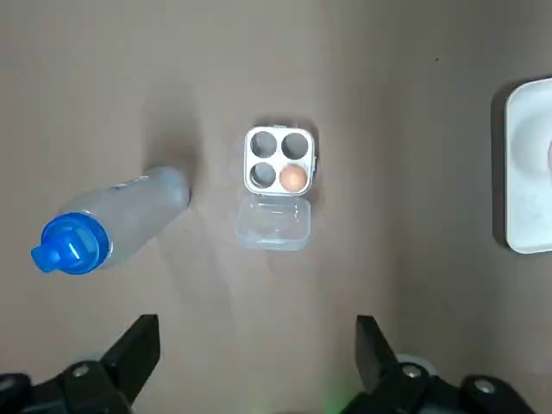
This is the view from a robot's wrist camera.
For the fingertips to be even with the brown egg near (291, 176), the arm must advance 35.2 centimetres.
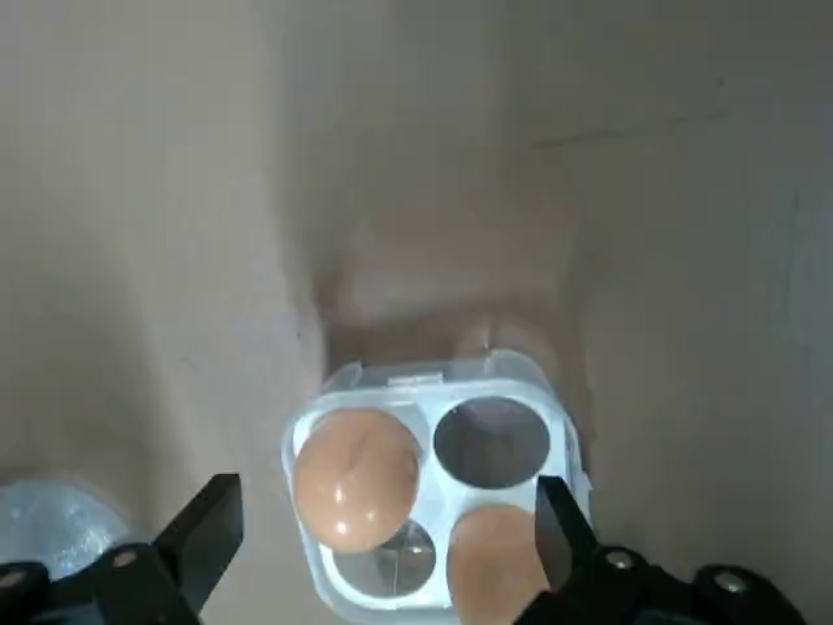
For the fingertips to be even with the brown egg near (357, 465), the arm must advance 0.6 centimetres.
